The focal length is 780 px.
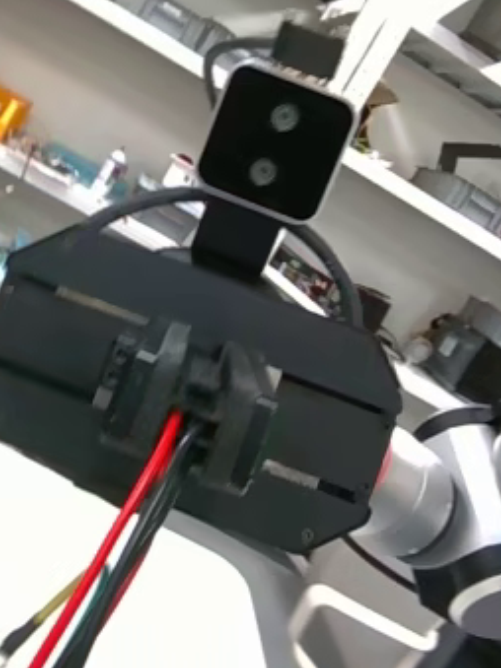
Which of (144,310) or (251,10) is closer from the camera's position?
(144,310)

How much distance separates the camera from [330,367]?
0.734 ft

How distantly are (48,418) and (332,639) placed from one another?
125.0 centimetres

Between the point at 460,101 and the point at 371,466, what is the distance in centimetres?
298.6

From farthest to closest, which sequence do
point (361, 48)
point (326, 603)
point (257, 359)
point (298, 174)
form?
point (361, 48) → point (326, 603) → point (298, 174) → point (257, 359)

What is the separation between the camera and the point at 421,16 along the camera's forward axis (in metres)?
2.487

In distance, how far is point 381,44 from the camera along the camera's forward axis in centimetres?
249.0

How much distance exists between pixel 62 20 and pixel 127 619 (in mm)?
2292

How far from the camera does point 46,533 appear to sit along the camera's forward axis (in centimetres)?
86.9

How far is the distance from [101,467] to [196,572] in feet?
2.674

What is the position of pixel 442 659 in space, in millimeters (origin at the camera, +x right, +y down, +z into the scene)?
(595, 1009, 2579)

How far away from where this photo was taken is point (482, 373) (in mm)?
2846

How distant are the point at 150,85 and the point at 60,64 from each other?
328 mm

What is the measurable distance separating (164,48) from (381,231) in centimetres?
120.0

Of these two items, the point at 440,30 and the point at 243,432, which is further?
the point at 440,30

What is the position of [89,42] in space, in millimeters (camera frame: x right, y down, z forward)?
(-564, -1026, 2596)

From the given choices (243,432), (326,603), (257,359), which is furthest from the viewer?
(326,603)

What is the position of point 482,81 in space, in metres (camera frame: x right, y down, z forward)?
(0.820, -0.896, 2.705)

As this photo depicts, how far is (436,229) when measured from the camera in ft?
10.098

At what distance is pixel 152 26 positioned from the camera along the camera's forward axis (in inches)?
90.62

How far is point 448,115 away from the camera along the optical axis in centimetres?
296.0

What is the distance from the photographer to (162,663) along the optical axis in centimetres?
79.1
